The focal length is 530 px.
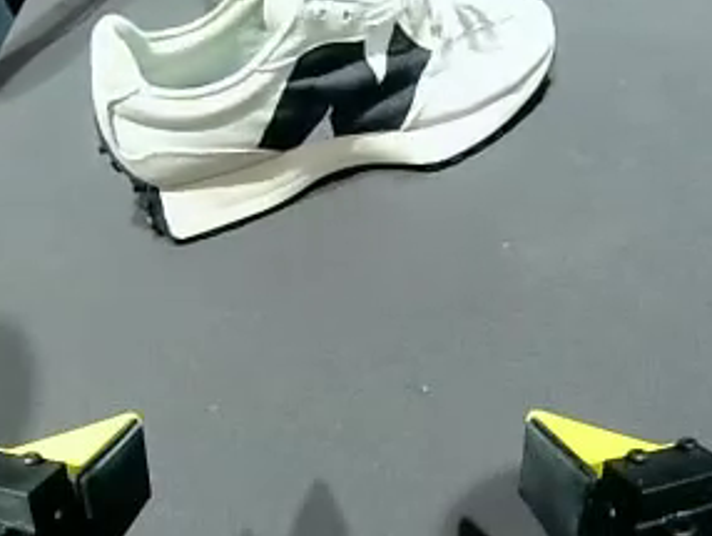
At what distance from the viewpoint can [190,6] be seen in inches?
18.96

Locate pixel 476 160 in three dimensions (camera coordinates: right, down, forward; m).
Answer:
(0.072, -0.063, 0.303)

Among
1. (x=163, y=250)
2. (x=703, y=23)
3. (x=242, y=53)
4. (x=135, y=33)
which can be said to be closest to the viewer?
(x=135, y=33)

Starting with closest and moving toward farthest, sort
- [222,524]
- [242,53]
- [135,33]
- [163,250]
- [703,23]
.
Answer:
[222,524]
[135,33]
[242,53]
[163,250]
[703,23]

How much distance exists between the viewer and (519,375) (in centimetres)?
22.8

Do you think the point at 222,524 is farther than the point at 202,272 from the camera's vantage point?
No

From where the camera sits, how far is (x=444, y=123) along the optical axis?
28.9 centimetres

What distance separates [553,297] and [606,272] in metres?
0.03

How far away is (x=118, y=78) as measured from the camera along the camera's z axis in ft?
0.76

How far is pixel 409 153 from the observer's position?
0.29 m

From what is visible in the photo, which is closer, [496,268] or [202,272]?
[496,268]

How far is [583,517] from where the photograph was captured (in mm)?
84

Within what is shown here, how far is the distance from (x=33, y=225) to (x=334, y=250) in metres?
0.23

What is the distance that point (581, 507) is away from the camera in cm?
8.5

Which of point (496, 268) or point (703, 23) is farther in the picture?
point (703, 23)

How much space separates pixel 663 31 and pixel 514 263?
281 mm

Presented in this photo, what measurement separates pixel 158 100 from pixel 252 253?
0.10m

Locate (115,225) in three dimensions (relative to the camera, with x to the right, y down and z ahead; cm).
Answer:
(-15.5, -2.6, 31.6)

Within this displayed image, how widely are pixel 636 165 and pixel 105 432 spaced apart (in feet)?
1.00

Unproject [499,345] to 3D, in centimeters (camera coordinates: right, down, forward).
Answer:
(6.6, 3.6, 23.8)

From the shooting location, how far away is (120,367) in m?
0.26

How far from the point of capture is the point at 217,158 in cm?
26.5

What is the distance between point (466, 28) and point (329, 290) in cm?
16.7
